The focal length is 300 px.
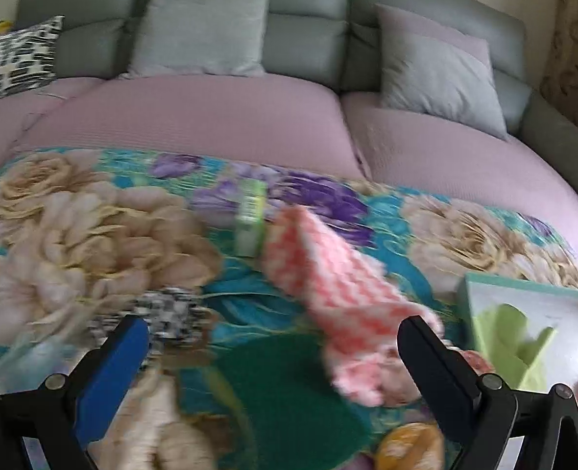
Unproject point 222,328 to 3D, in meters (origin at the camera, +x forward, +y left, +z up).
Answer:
(0.224, 0.052, -0.073)

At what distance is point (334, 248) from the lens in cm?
26.0

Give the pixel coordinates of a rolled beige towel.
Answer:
(159, 455)

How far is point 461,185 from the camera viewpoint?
1.527 ft

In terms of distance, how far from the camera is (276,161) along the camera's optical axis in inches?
16.95

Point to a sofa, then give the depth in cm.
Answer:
(199, 121), 49.2 cm

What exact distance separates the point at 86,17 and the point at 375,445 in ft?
4.72

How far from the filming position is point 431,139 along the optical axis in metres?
0.58

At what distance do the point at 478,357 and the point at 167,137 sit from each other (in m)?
0.50

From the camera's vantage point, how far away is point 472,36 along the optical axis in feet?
2.32

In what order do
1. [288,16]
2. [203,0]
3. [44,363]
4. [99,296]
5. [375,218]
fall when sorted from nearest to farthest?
[44,363] < [99,296] < [375,218] < [203,0] < [288,16]

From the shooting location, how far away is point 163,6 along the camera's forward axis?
0.66 metres

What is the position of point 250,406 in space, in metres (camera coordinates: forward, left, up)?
(0.149, 0.020, -0.096)

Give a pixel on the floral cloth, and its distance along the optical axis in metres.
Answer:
[42,229], 0.255 metres

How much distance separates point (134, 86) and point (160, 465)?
774mm

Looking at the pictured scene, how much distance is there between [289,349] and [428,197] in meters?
0.33

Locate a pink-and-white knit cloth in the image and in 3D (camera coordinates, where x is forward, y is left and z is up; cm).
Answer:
[331,282], at (23.4, -3.4, -3.7)

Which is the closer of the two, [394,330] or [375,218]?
[394,330]

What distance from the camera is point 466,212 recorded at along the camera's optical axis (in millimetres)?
393

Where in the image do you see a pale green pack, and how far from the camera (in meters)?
[251, 214], 0.258 meters

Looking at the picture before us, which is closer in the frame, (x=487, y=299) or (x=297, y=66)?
(x=487, y=299)

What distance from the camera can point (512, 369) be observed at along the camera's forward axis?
0.19 metres
